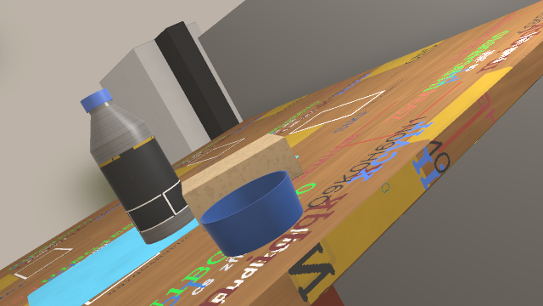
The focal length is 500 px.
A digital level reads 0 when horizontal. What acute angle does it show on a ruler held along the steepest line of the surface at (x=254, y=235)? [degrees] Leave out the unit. 84
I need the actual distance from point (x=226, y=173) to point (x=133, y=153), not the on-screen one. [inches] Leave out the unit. 4.3
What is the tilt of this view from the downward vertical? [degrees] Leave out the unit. 81
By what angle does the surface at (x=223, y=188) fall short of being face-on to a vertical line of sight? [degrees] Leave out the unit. 90
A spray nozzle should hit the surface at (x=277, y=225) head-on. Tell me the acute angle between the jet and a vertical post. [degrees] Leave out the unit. 84
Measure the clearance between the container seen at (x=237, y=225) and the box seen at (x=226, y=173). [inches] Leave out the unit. 2.1
